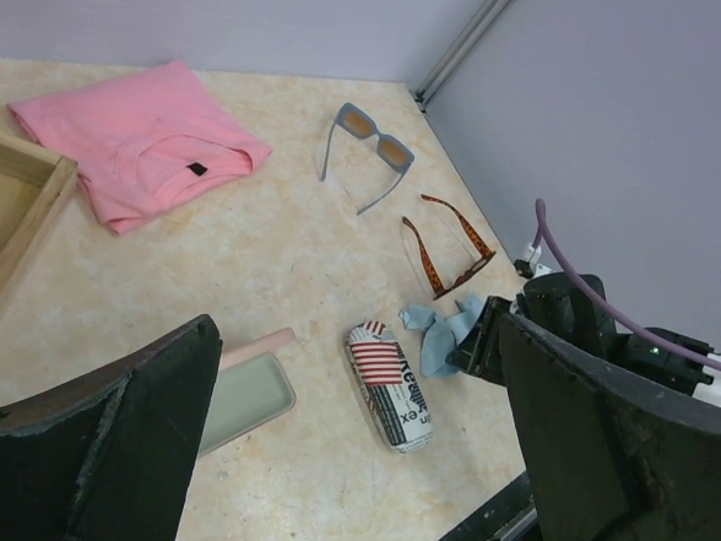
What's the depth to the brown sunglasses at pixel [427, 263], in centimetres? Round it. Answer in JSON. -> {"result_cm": 71}
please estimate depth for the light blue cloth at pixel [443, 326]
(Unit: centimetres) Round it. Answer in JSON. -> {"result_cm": 66}
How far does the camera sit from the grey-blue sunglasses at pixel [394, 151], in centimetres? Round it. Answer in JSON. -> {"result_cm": 80}
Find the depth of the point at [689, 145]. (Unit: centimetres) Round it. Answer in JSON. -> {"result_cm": 68}
